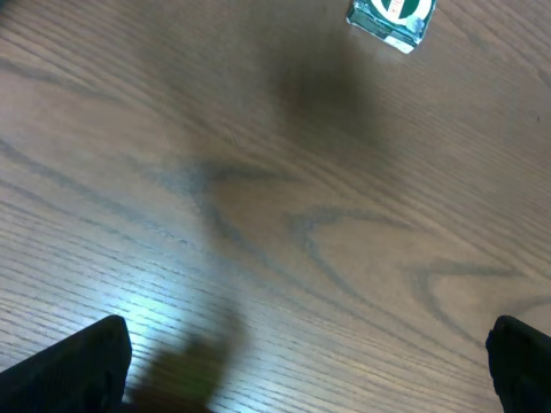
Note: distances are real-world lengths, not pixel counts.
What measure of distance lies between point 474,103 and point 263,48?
19.3cm

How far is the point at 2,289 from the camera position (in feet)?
0.819

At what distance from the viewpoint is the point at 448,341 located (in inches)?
11.89

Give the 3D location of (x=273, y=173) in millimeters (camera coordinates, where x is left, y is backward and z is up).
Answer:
(1, -285, 25)

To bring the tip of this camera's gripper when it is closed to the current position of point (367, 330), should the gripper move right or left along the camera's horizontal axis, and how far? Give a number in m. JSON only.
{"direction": "right", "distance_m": 0.067}

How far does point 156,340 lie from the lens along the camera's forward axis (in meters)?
0.263

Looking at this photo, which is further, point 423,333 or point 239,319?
point 423,333

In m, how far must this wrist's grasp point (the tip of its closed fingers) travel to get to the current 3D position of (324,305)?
0.198

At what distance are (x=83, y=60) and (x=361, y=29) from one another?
0.697 feet

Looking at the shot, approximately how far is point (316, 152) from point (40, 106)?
0.193 m

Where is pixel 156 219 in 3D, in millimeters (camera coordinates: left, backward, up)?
(82, -268, -9)

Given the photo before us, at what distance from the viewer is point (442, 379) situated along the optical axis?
29.9 centimetres

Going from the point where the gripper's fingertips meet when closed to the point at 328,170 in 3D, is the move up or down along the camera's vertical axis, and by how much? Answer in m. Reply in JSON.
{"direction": "up", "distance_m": 0.063}

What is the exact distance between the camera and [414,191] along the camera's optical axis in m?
0.305

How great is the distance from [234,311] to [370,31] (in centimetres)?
24.6

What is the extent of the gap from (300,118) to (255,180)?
61 millimetres

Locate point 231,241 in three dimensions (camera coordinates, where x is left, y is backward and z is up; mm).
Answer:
(32, -276, -26)

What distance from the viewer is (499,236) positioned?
31.8 cm

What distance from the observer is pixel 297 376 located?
0.278 metres

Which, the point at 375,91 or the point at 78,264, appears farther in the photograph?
the point at 375,91

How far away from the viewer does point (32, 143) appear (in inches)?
10.16

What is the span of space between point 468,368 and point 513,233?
12.6 centimetres

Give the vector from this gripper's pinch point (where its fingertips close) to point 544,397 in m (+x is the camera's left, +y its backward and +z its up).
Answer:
(-0.045, 0.028, -0.003)

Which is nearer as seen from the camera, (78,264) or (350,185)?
(78,264)

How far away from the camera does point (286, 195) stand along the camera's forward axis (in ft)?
0.937
